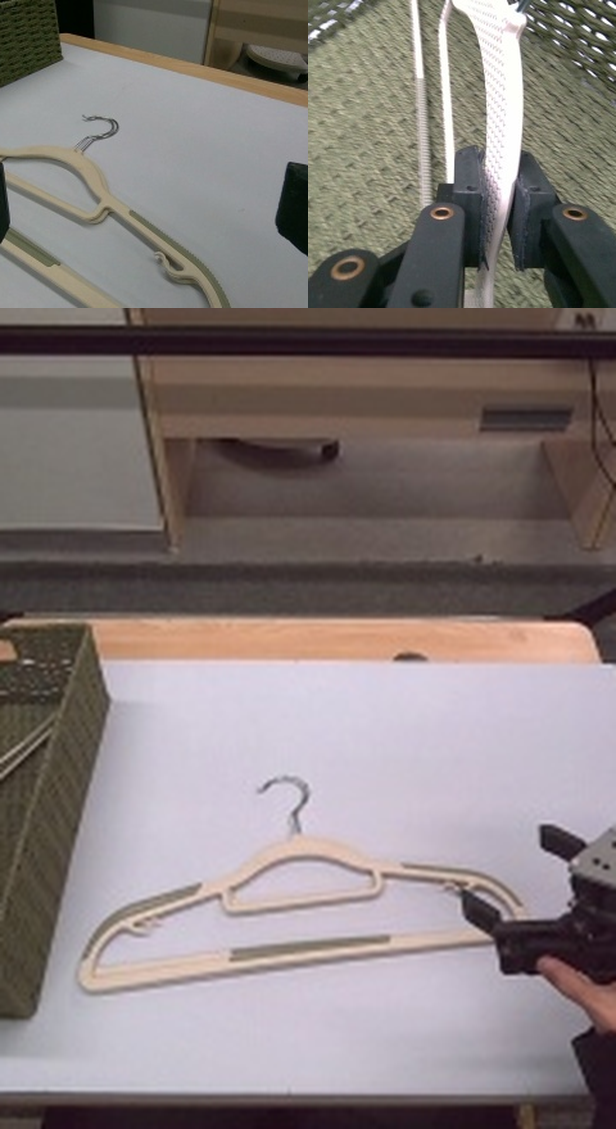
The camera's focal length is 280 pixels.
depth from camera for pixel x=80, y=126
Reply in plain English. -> Approximately 35.9 cm.
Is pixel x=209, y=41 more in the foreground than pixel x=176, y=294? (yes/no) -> no
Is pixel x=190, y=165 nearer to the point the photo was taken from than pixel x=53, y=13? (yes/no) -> yes
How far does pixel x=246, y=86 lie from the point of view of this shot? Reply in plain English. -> About 48.9 cm from the camera.
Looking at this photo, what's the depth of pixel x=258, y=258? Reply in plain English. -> Roughly 23.1 cm.
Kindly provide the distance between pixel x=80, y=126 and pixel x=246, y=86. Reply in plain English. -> Around 29.2 cm.
